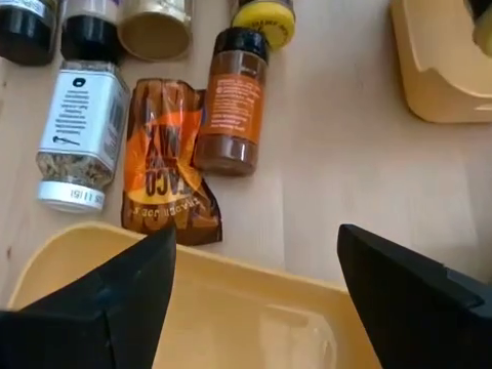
**How far left/right must the TCP travel to sit in line with the orange-brown packet at [166, 163]? (Unit: m) Format: JSON Positive means right.**
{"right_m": -0.05}

**If the end effector should aim straight at the brown jar at [233, 100], what in-plane move is needed? (Unit: m) Format: JSON Positive means right and down.**
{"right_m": -0.01, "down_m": -0.03}

**How far ahead, along the approach direction, is the orange-brown packet at [166, 163] from the gripper fingers? (Unit: m) Format: JSON**
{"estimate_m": 0.13}

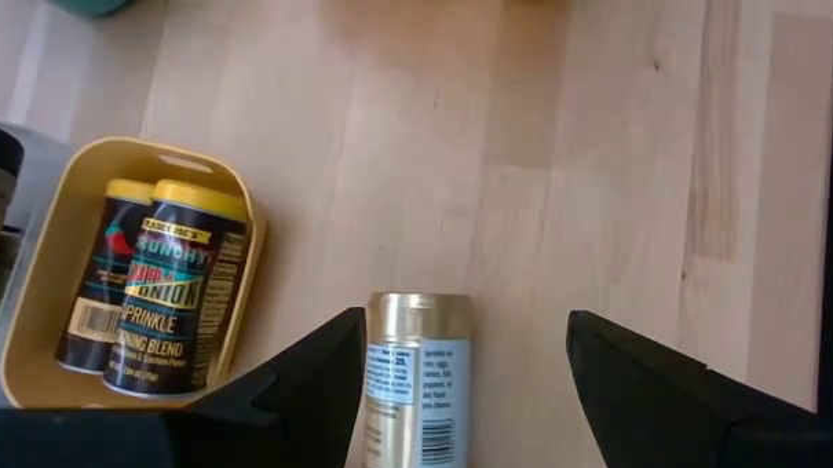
**How far left/right must the TCP travel to sit in line with the small jar at [415, 386]? (Unit: m) Format: JSON Use signs: + is right.**
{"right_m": -0.01}

**How far ahead, along the approach direction, is the small jar at [415, 386] from the gripper fingers? (Unit: m) Format: JSON**
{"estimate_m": 0.10}

